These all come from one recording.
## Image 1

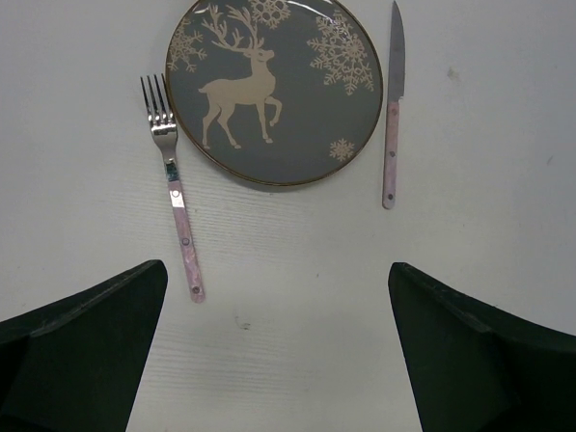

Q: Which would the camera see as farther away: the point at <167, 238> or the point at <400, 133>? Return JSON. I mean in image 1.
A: {"value": "point at <400, 133>"}
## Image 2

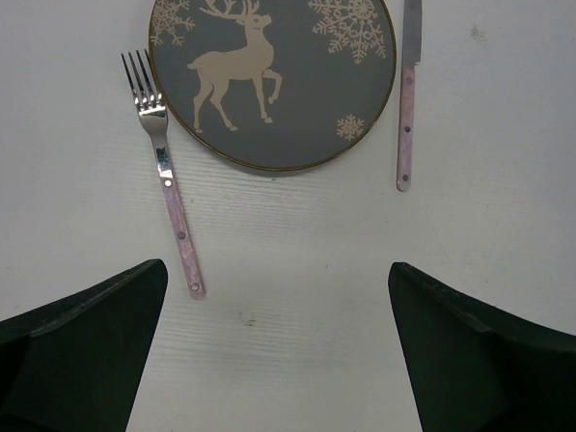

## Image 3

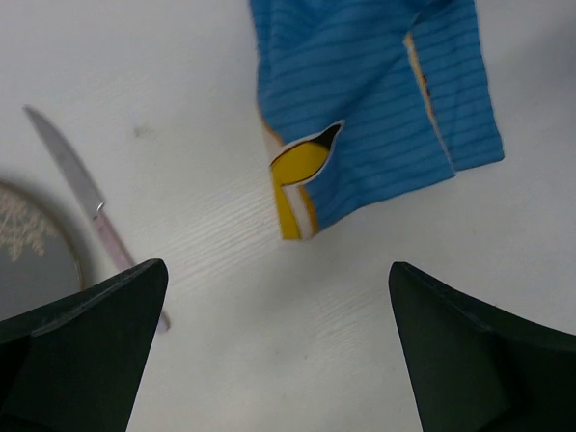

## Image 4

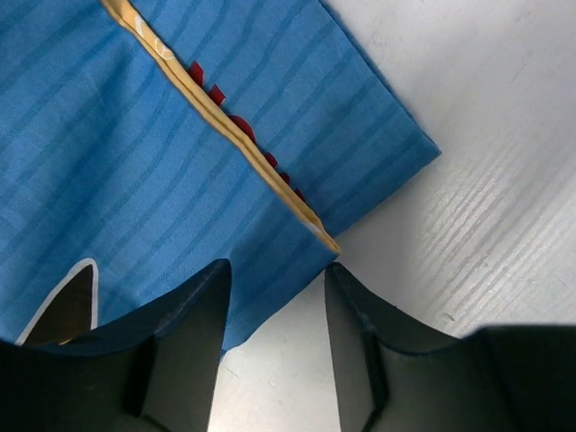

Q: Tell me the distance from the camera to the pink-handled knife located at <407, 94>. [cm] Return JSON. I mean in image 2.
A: {"value_cm": 35.7}
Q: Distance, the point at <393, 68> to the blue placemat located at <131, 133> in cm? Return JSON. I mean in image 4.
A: {"value_cm": 10.6}
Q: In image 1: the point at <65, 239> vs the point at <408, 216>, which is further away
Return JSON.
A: {"value": "point at <408, 216>"}
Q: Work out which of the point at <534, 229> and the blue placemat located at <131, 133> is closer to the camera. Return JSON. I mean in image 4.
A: {"value": "point at <534, 229>"}
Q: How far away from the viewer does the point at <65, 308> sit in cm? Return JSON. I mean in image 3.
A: {"value_cm": 9.4}
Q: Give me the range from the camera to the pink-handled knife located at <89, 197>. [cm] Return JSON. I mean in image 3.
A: {"value_cm": 33.5}
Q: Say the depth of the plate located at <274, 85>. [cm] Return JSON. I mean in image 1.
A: {"value_cm": 38.4}
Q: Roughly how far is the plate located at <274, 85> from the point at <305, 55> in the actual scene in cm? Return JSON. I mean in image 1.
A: {"value_cm": 4.7}
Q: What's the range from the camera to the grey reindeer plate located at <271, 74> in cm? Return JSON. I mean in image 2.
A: {"value_cm": 34.1}
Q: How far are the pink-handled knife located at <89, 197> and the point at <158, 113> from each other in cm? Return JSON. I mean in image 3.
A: {"value_cm": 9.7}
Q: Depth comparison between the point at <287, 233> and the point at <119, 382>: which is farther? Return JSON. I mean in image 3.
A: {"value": "point at <287, 233>"}
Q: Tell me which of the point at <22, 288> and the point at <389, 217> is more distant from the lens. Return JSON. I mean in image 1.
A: {"value": "point at <389, 217>"}
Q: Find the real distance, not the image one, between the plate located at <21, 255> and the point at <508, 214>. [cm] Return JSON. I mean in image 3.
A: {"value_cm": 42.7}
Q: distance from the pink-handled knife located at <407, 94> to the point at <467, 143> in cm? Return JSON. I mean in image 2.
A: {"value_cm": 7.6}
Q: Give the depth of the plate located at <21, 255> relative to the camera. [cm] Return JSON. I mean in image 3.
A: {"value_cm": 32.8}
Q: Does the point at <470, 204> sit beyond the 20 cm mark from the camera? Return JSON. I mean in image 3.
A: {"value": true}
